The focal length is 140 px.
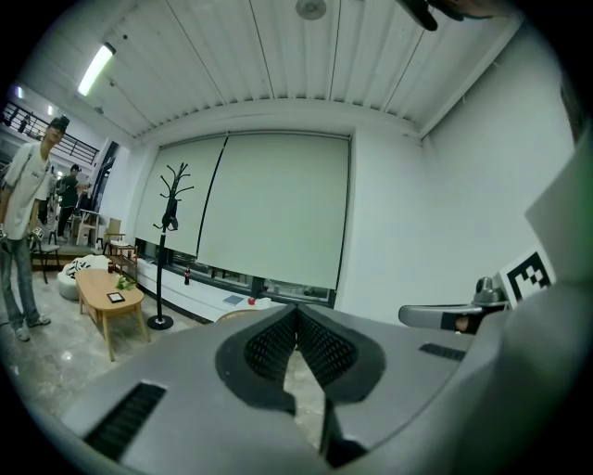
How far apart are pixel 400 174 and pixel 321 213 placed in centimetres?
104.0

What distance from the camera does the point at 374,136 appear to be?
1.359 metres

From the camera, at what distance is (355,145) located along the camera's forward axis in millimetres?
1392

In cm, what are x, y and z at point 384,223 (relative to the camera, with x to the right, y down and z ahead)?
(88.6, -13.8, 126.8)

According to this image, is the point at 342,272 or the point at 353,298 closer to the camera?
the point at 353,298

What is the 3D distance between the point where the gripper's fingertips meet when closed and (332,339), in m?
0.044

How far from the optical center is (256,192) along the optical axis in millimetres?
1591

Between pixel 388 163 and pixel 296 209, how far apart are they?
1196 millimetres

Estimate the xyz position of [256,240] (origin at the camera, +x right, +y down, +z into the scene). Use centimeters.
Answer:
(-45.5, 4.4, 153.8)

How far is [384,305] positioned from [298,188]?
5.115 ft

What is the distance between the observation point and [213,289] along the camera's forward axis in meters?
1.522

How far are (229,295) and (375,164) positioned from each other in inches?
88.00

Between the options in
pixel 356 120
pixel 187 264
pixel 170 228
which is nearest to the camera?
pixel 356 120

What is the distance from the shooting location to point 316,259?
4.860 feet

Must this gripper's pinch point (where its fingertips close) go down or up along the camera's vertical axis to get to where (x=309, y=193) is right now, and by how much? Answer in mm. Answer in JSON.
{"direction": "up", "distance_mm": 549}

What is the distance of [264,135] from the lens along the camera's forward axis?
1.668 metres

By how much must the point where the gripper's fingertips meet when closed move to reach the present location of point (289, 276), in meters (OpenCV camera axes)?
(-0.085, 0.381, 1.369)

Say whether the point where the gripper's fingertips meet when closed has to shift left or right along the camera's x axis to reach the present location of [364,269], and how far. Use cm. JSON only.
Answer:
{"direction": "right", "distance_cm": 64.0}

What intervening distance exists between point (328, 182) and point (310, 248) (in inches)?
31.21

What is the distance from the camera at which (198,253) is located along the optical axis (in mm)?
1574

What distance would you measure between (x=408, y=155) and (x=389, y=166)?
39.2 centimetres

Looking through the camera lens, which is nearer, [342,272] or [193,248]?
[342,272]

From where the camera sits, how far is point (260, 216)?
1559mm

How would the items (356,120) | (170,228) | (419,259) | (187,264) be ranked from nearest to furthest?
(419,259) → (356,120) → (170,228) → (187,264)

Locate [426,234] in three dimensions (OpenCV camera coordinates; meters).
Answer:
(1.443, -0.028, 1.226)

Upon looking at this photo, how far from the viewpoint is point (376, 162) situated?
1.328 meters
